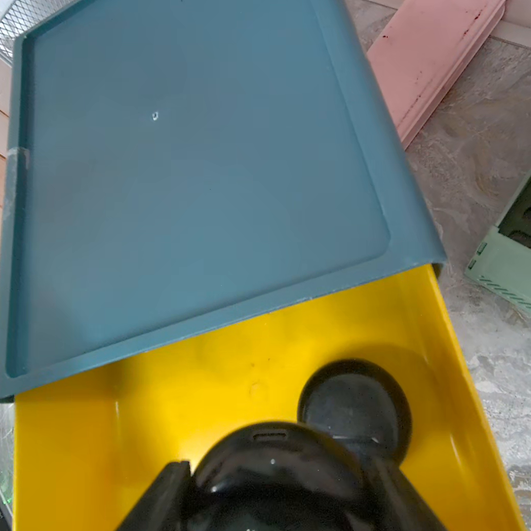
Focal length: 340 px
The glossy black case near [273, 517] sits 2.1 centimetres from the gripper's fingertips.
